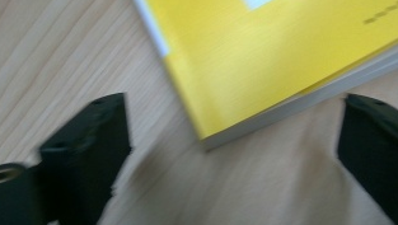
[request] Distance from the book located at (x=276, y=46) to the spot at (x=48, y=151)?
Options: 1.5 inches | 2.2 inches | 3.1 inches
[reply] 3.1 inches
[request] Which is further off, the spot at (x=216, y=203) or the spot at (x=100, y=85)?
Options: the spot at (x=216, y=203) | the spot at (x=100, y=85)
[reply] the spot at (x=100, y=85)
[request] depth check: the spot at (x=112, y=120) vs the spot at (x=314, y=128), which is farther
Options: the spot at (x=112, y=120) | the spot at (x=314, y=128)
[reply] the spot at (x=314, y=128)
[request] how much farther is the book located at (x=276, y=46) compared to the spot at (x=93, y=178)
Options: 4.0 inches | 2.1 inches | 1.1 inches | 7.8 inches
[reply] 1.1 inches
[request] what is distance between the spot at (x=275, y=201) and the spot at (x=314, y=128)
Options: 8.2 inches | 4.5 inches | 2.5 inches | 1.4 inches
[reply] 1.4 inches
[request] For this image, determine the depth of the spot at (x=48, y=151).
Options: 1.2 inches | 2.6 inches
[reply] 2.6 inches
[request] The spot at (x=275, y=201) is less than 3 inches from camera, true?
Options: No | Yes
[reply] No
